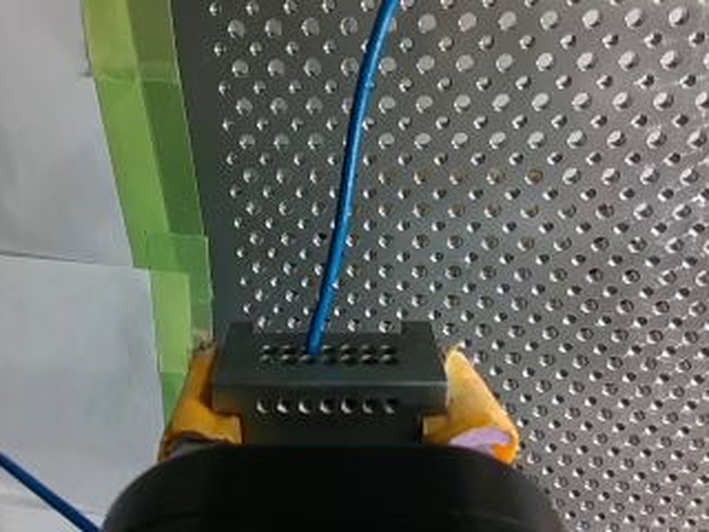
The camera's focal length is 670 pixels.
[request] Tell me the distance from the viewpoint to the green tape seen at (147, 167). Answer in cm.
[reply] About 39.4 cm.
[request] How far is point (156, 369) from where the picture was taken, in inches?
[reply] About 18.2 in.
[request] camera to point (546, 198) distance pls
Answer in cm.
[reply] About 38.3 cm.
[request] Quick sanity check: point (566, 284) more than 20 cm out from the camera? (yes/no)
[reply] Yes.
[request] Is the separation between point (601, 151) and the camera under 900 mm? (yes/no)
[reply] Yes.
